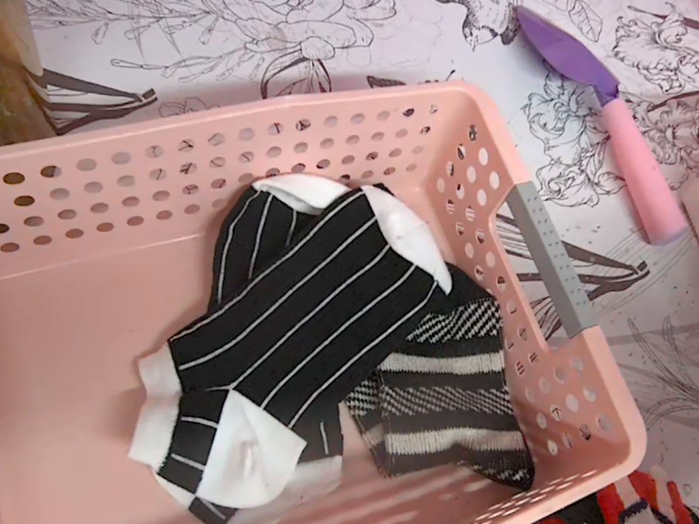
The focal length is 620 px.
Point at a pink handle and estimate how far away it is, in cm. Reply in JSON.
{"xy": [655, 201], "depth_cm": 42.8}
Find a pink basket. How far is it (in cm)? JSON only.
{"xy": [22, 259], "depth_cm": 31.6}
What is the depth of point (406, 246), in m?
0.34
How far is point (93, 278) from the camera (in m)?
0.33
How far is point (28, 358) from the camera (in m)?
0.31
